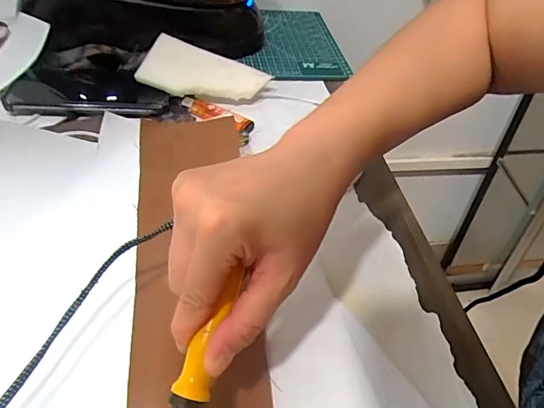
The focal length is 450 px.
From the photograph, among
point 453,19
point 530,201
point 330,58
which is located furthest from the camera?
point 530,201

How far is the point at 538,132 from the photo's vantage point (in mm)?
941

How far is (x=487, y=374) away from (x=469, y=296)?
1.044 meters

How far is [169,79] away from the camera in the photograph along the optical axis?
1.602 ft

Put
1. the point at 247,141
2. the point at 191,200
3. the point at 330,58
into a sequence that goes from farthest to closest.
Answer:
the point at 330,58 → the point at 247,141 → the point at 191,200

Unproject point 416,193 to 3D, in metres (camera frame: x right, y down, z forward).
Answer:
(0.349, -0.025, 1.090)

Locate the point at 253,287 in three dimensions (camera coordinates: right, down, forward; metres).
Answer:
(-0.010, 0.044, 0.236)

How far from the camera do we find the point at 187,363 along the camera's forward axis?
231 millimetres

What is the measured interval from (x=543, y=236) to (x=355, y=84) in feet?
3.585

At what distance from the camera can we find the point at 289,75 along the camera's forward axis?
58.1cm

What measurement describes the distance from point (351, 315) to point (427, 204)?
877 mm

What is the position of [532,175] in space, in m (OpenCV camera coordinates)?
(0.594, -0.064, 1.029)

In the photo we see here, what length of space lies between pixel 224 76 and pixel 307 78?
127 millimetres

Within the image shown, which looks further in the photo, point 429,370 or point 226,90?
point 226,90

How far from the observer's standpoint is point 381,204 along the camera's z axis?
0.421 m

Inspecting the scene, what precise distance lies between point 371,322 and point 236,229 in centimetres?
15.5

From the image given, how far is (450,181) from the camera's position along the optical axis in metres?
1.082

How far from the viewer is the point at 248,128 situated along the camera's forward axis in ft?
1.598

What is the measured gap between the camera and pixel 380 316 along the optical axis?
0.325 meters

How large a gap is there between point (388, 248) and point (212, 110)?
241 mm

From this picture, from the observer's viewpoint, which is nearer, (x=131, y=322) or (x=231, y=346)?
(x=231, y=346)

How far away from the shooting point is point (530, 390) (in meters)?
0.219

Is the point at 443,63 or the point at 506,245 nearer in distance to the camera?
the point at 443,63
